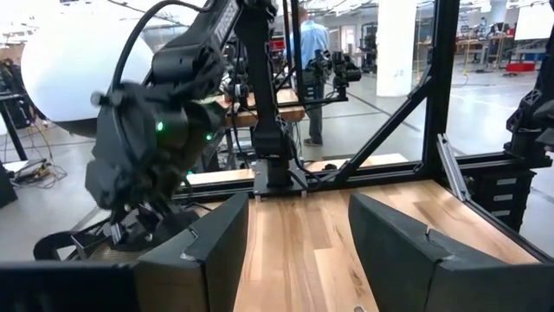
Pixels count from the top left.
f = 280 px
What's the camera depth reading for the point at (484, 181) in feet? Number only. 2.2
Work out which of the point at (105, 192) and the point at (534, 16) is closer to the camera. point at (105, 192)
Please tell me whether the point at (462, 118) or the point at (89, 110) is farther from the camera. point at (462, 118)
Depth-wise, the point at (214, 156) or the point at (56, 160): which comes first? point at (214, 156)
